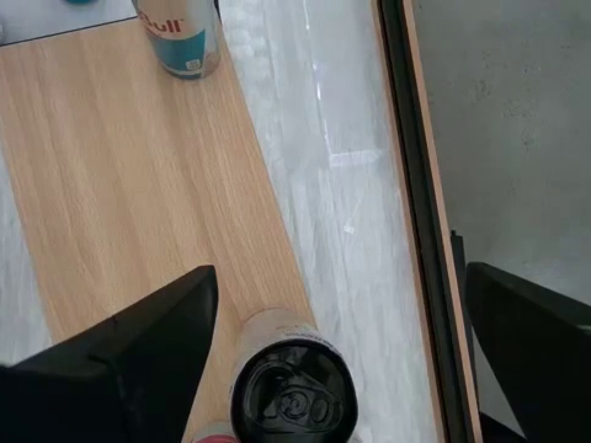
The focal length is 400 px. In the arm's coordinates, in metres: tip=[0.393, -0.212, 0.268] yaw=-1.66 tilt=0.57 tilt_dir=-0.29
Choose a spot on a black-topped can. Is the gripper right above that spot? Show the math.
Black-topped can: at (294, 405)
Spot straight below the gripper: (279, 297)
Gap right in the image ≈ -0.004 m
Gap up in the image ≈ -0.045 m
Image right, in the arm's axes = (cos(yaw), sin(yaw)) = (cos(-1.66), sin(-1.66)) = (-0.089, -0.996)
Image up, in the arm's axes = (-sin(yaw), cos(yaw)) = (0.996, -0.089)
Move = gap right · image right + gap up · image up = -0.004 · (-0.089, -0.996) + (-0.045) · (0.996, -0.089) = (-0.044, 0.008) m
New position = tip + move = (0.393, -0.212) + (-0.044, 0.008) = (0.349, -0.204) m
Length of the move = √((-0.044)² + 0.008²) = 0.045 m
Lined up (within 0.02 m)? 0.045 ≥ 0.02, so no
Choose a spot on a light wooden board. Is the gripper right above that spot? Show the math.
Light wooden board: at (144, 196)
Spot straight below the gripper: (279, 297)
Gap right in the image ≈ -0.110 m
Gap up in the image ≈ 0.080 m
Image right, in the arm's axes = (cos(yaw), sin(yaw)) = (cos(-1.66), sin(-1.66)) = (-0.089, -0.996)
Image up, in the arm's axes = (-sin(yaw), cos(yaw)) = (0.996, -0.089)
Move = gap right · image right + gap up · image up = -0.110 · (-0.089, -0.996) + 0.080 · (0.996, -0.089) = (0.089, 0.102) m
New position = tip + move = (0.393, -0.212) + (0.089, 0.102) = (0.482, -0.110) m
Length of the move = √(0.089² + 0.102²) = 0.135 m
Lined up (within 0.02 m)? 0.135 ≥ 0.02, so no
